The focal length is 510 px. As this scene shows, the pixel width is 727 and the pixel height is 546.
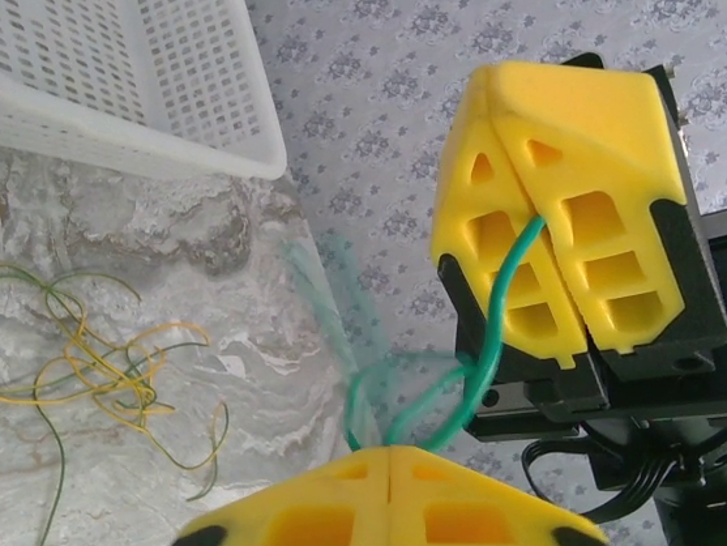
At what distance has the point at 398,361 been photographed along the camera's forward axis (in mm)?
712

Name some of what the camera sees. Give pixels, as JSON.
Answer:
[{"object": "thin green cable", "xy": [495, 311]}]

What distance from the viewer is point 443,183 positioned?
109 mm

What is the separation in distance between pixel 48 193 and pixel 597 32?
58.7 centimetres

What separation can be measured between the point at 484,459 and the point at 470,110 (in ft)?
2.191

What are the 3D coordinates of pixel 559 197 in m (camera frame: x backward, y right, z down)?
(-0.096, 0.037, -0.014)

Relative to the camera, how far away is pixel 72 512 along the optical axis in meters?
0.298

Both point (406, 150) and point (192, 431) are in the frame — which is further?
point (406, 150)

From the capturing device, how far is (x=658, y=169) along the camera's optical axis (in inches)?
3.42

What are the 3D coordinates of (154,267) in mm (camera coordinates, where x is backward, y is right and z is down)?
(-416, -168, -5)

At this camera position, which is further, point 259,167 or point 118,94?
point 118,94

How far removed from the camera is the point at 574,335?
0.368ft

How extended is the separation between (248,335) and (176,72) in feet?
0.811

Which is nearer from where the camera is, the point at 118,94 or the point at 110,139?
the point at 110,139

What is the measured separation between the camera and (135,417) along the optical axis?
13.98 inches

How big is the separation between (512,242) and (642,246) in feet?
0.082

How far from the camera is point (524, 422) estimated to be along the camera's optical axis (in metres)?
0.151

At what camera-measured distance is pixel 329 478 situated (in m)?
0.076
